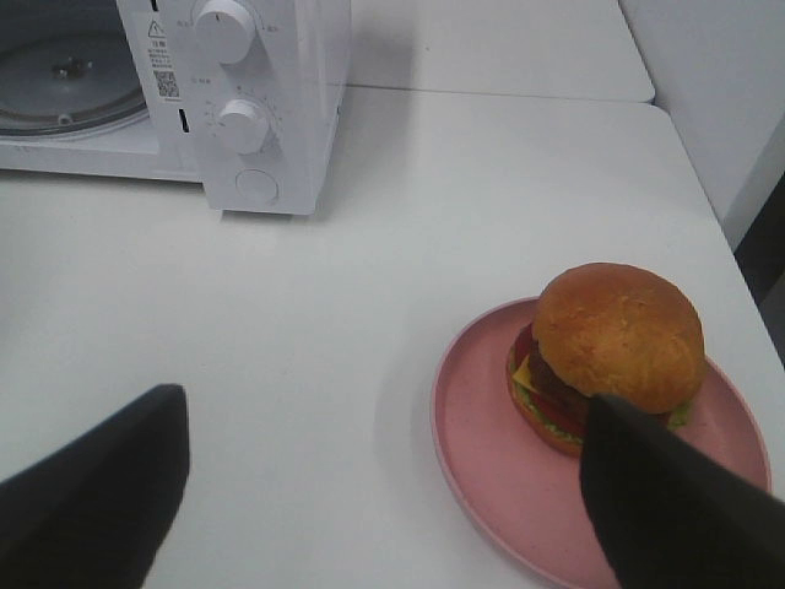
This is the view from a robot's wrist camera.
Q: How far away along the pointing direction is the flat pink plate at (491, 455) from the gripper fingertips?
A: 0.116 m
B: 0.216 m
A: B
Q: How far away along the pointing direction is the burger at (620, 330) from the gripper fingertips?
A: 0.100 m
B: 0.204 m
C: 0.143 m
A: B
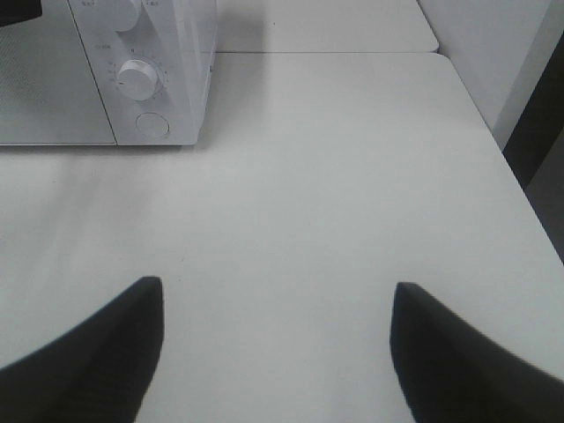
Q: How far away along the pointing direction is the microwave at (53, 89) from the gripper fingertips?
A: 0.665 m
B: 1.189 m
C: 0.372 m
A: C
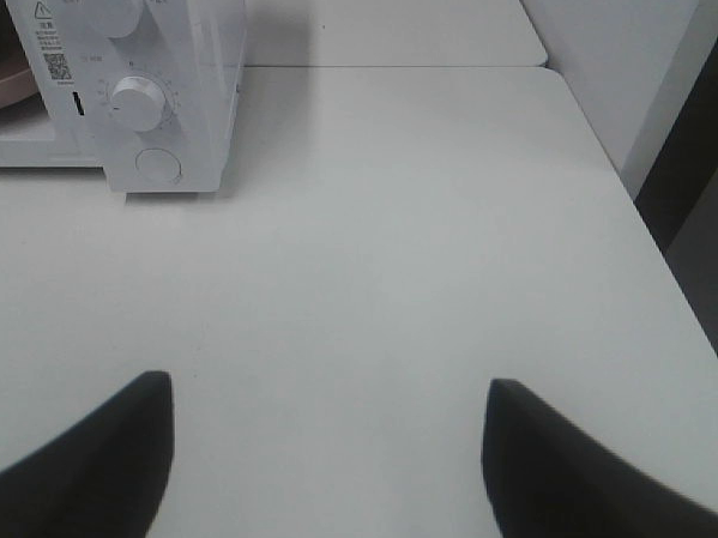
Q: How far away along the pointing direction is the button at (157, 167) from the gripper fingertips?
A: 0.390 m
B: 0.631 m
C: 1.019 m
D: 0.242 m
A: A
